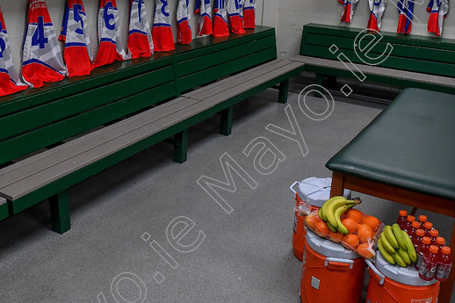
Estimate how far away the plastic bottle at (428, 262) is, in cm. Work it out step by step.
Edges: (431, 245), (424, 280)
Actual span ≈ 15.5 cm
Apparent span = √((431 − 424)² + (280 − 245)²) = 36 px
Focal length ≈ 530 px
Depth = focal length × actual span ÷ apparent span = 530 × 15.5 ÷ 36 = 228.2 cm
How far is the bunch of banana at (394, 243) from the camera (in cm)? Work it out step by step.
Edges: (396, 223), (396, 265)
Actual span ≈ 18.4 cm
Apparent span = 265 − 223 = 42 px
Depth = focal length × actual span ÷ apparent span = 530 × 18.4 ÷ 42 = 232.2 cm
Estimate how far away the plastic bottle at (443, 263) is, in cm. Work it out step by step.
Edges: (447, 246), (441, 280)
Actual span ≈ 15.0 cm
Apparent span = √((447 − 441)² + (280 − 246)²) = 35 px
Depth = focal length × actual span ÷ apparent span = 530 × 15.0 ÷ 35 = 227.1 cm
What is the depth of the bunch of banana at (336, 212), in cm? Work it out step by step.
Edges: (344, 197), (331, 230)
Actual span ≈ 17.4 cm
Apparent span = √((344 − 331)² + (230 − 197)²) = 35 px
Depth = focal length × actual span ÷ apparent span = 530 × 17.4 ÷ 35 = 263.5 cm
